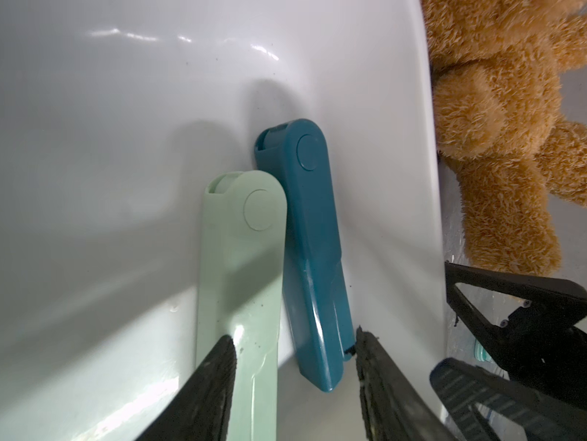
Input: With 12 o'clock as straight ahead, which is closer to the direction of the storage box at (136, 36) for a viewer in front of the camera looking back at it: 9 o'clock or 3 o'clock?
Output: 3 o'clock
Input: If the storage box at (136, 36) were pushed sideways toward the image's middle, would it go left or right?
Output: right
